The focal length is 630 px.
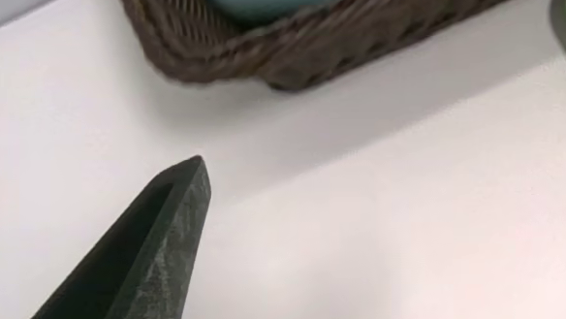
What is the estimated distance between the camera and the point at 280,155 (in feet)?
1.252

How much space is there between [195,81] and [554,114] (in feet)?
0.624

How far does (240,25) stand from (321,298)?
17.2 centimetres

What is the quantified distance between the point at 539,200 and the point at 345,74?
0.459 ft

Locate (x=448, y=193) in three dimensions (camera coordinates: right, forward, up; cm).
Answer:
(9.1, 33.4, -1.8)

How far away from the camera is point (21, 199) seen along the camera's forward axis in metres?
0.442

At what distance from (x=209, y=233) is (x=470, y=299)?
15.8 cm

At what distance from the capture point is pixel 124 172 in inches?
16.51

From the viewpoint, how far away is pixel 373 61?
15.02 inches

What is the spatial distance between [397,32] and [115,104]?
19.9 cm

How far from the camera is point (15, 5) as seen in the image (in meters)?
0.498

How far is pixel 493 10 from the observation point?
0.364 meters

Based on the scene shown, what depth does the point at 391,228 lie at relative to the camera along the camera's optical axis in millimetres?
339

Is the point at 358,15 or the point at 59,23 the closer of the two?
the point at 358,15

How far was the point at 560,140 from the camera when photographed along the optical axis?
1.053 ft

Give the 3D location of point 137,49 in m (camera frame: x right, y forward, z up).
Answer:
(-0.096, 0.453, 0.073)

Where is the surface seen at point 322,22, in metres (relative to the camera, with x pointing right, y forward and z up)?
(0.019, 0.283, 0.060)

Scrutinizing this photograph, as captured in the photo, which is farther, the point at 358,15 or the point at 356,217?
the point at 356,217

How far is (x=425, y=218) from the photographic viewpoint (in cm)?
33.4

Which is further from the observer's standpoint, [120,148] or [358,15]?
[120,148]

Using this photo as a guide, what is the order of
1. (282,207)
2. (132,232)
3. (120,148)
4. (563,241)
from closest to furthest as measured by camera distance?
(132,232), (563,241), (282,207), (120,148)

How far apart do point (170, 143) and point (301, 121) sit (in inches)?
3.46

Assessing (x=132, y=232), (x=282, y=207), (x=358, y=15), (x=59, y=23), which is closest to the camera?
(x=132, y=232)
